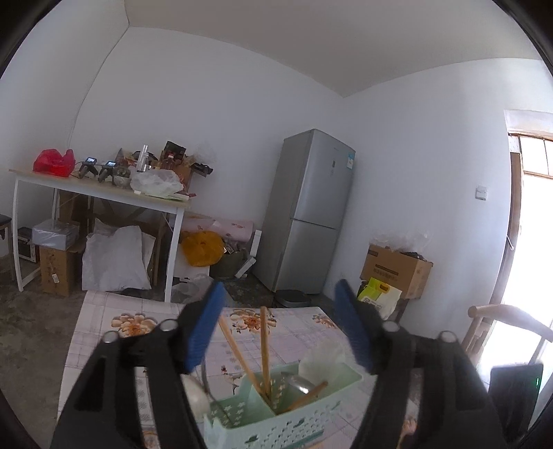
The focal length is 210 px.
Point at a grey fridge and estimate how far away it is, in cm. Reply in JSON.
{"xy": [311, 183], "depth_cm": 186.4}
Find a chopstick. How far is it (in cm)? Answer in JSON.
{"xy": [265, 371], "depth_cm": 19.2}
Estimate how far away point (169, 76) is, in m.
1.586
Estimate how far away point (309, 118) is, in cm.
233.4
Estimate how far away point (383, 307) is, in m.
1.148
